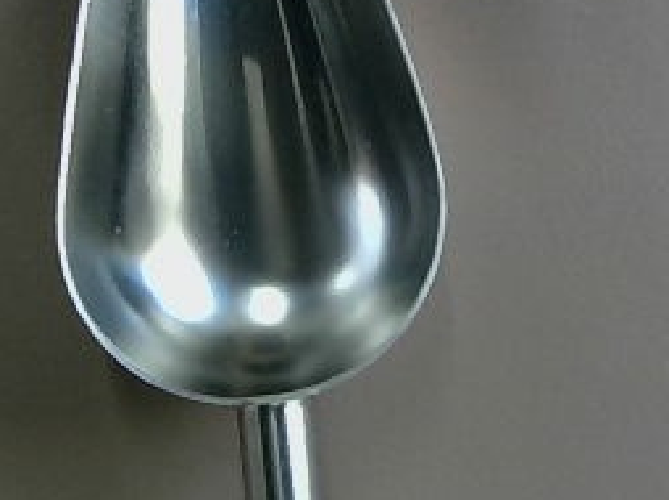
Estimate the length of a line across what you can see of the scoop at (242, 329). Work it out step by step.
Physical size ≈ 7.7 cm
Edges: (81, 312), (387, 346)
Size in the image = √((387 - 81)² + (346 - 312)²) = 308 px
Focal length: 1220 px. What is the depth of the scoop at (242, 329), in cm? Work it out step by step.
Depth = focal length · physical size / size in the image = 1220 · 7.7 / 308 = 30.5 cm
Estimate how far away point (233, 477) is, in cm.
34.4
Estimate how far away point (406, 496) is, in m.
0.342
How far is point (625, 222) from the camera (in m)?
0.341
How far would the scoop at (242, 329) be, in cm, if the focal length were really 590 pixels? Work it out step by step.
Depth = focal length · physical size / size in the image = 590 · 7.7 / 308 = 14.8 cm
